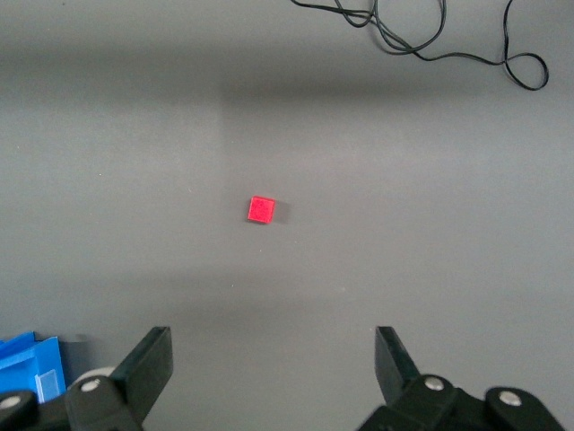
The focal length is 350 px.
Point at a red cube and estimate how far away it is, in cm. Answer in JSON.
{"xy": [262, 206], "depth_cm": 55.2}
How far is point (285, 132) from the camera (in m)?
0.57
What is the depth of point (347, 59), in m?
0.56
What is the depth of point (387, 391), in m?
0.13
